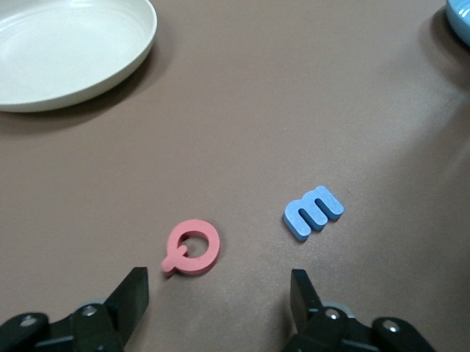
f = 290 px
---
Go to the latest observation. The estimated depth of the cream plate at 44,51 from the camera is 284 mm.
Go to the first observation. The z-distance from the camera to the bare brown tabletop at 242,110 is 242 mm.
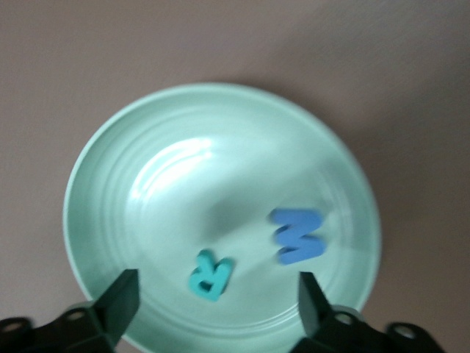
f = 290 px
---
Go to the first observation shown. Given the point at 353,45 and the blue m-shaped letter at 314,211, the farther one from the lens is the point at 353,45.
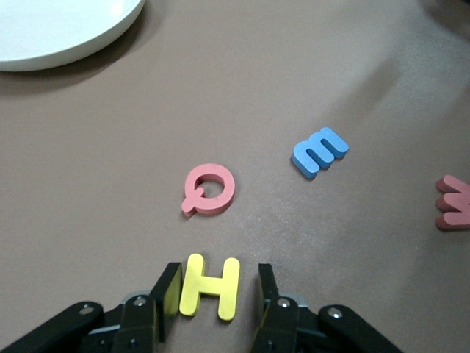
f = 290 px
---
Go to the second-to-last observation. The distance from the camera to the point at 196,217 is 198 mm.
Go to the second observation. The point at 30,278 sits 240 mm from the camera.
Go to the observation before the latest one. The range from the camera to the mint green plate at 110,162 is 187 mm.
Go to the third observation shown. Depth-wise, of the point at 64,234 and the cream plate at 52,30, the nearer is the point at 64,234.
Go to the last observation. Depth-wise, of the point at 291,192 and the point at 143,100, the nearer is the point at 291,192.
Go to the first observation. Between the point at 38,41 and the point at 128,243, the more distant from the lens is the point at 38,41.
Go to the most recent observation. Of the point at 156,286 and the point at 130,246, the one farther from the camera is the point at 130,246.
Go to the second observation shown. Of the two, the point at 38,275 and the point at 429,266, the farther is the point at 38,275.
